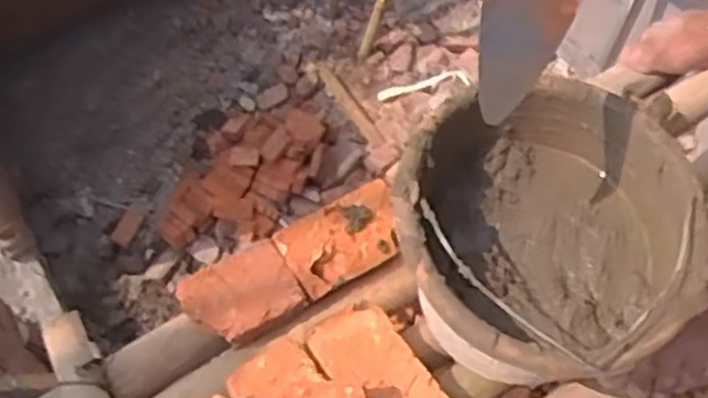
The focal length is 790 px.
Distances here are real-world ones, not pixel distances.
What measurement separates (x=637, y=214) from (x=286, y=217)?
2199 mm

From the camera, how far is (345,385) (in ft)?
2.16

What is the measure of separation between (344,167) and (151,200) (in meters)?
0.72

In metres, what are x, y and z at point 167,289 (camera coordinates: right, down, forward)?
(-0.636, 0.309, 2.701)

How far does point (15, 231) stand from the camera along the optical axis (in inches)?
93.22

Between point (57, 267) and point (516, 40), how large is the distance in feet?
7.63

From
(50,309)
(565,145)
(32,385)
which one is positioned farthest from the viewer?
(50,309)

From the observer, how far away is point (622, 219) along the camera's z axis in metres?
0.73

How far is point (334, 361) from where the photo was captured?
28.17 inches

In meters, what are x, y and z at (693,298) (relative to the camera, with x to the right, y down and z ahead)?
(0.263, 0.077, 0.612)

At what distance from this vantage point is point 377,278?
0.79 metres

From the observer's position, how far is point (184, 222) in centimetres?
274.9

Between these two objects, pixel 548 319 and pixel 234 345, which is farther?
pixel 234 345

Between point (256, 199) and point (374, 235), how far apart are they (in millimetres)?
2102

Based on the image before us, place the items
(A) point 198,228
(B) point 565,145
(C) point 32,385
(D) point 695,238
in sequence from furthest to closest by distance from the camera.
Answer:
(A) point 198,228 → (C) point 32,385 → (B) point 565,145 → (D) point 695,238

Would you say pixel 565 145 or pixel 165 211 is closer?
pixel 565 145

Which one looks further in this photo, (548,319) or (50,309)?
(50,309)

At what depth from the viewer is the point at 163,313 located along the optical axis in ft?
8.71

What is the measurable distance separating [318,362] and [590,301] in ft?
0.81

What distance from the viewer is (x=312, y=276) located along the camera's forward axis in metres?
0.77

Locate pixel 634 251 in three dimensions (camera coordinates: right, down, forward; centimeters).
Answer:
(25.3, 4.7, 71.1)

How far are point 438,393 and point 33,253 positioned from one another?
2028 millimetres

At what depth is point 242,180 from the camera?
9.396ft
